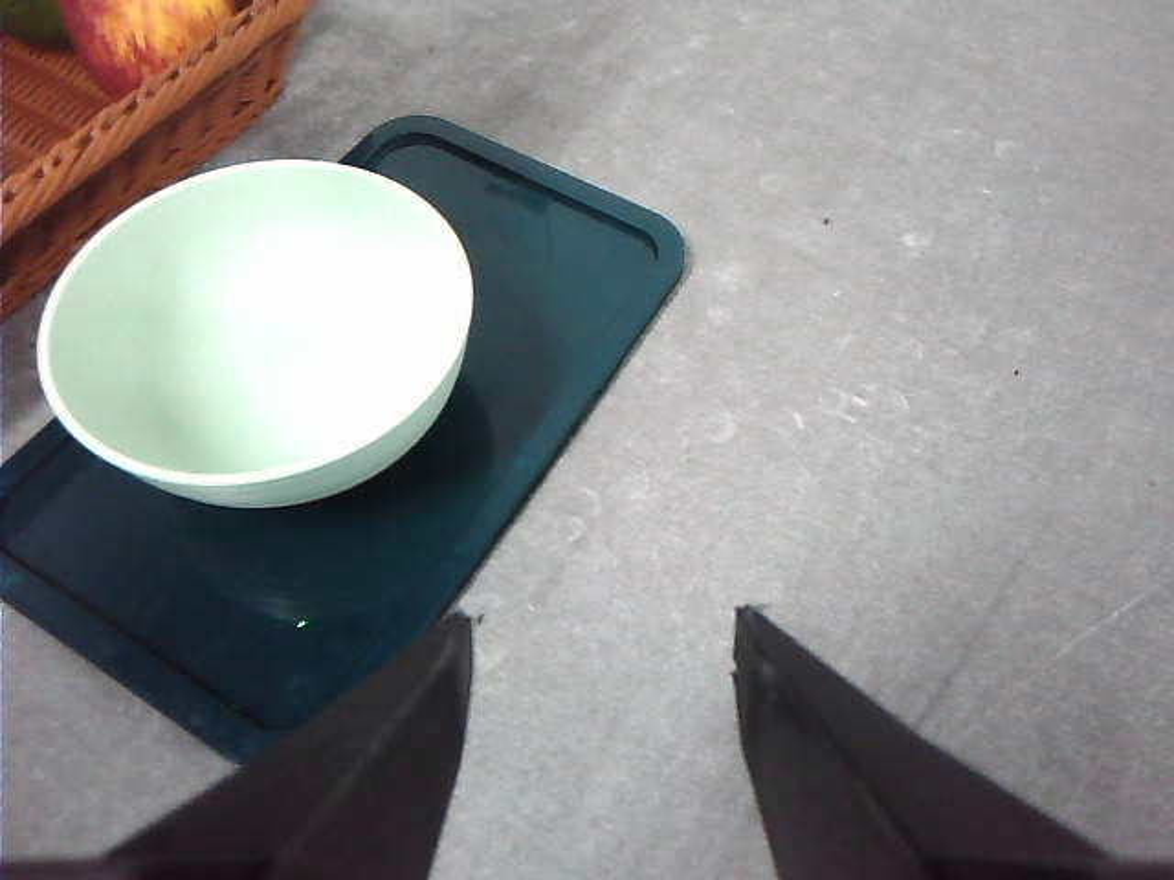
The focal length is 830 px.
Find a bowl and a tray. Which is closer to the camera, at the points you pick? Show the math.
Bowl: pixel (250, 340), depth ≈ 32.1 cm
Tray: pixel (233, 618), depth ≈ 27.5 cm
Compare the depths: 27.5 < 32.1
Closer to the camera: tray
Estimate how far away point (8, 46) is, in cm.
40.7
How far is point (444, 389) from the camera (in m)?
0.27
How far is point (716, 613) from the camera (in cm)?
28.7
